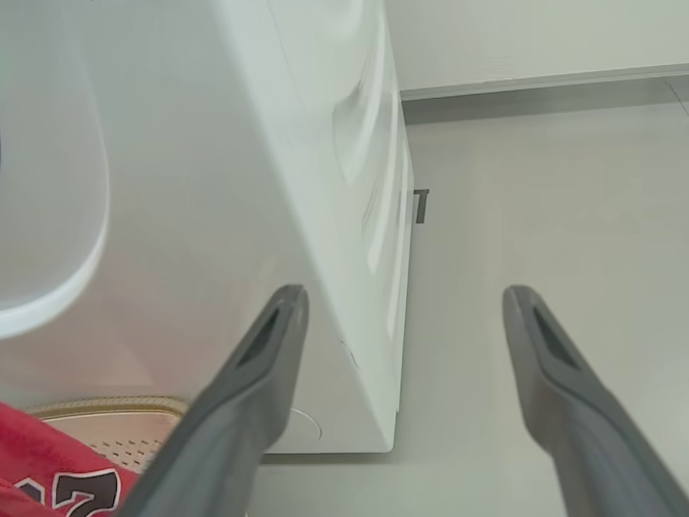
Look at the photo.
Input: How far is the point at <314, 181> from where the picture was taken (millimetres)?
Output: ~248 mm
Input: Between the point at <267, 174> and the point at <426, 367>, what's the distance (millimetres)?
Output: ~320 mm
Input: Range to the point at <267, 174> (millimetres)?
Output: ~211 mm
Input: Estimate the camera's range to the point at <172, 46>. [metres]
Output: ~0.176 m
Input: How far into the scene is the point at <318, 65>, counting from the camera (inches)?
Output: ~10.5 in
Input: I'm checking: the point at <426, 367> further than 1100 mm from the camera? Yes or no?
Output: No
